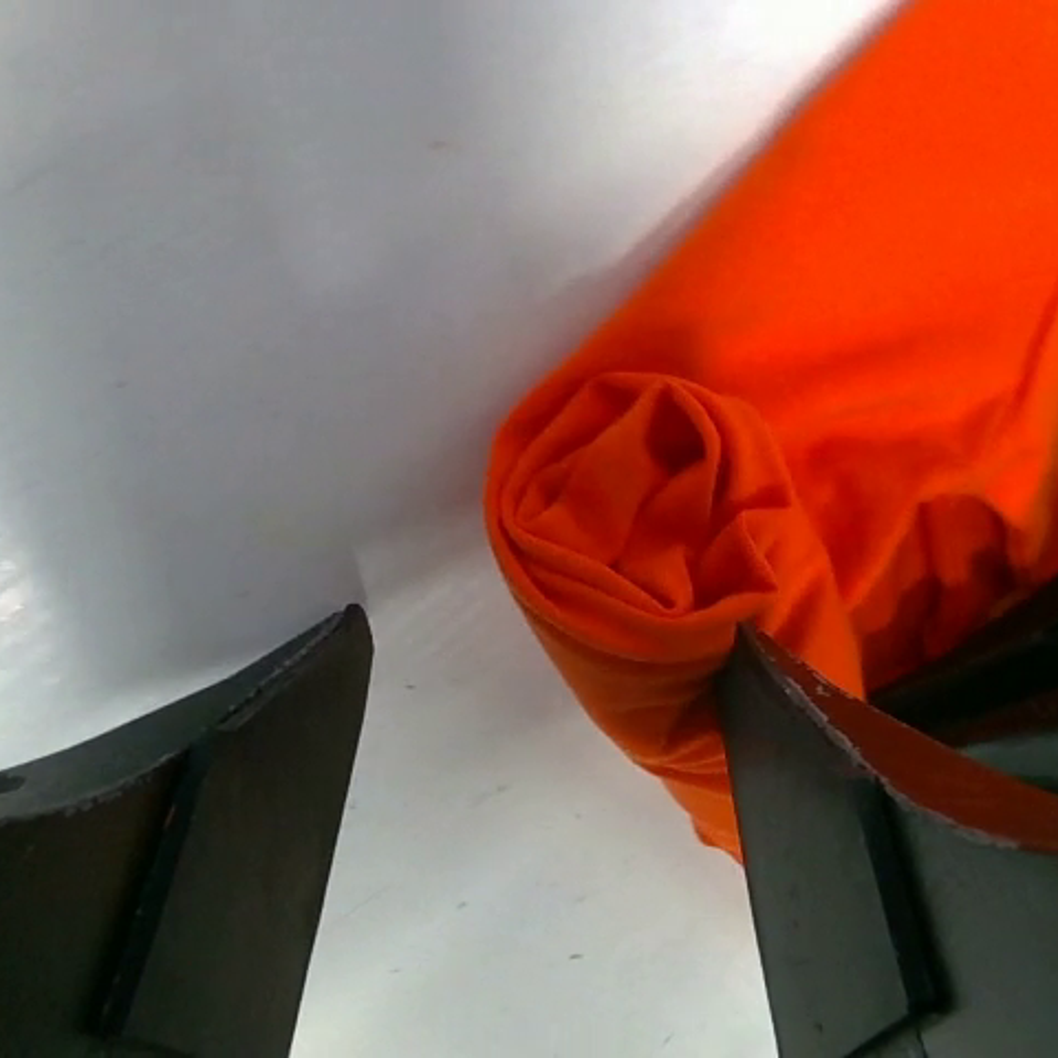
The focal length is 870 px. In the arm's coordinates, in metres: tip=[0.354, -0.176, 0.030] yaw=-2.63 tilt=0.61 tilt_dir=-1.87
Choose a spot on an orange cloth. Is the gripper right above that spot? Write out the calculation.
Orange cloth: at (992, 274)
Where the gripper would land: (542, 637)
Gap right in the picture: about 0.113 m
Gap up in the picture: about 0.051 m
Picture right, in the arm's axes = (cos(yaw), sin(yaw)) = (cos(-2.63), sin(-2.63)) = (-0.872, -0.490)
Picture up, in the arm's axes = (-sin(yaw), cos(yaw)) = (0.490, -0.872)
Move = gap right * picture right + gap up * picture up = 0.113 * (-0.872, -0.490) + 0.051 * (0.490, -0.872) = (-0.074, -0.100) m
Goal = tip + move = (0.354, -0.176) + (-0.074, -0.100) = (0.280, -0.276) m
Length of the move = sqrt((-0.074)^2 + (-0.100)^2) = 0.124 m
Lined up (within 0.02 m)? 0.124 >= 0.02, so no
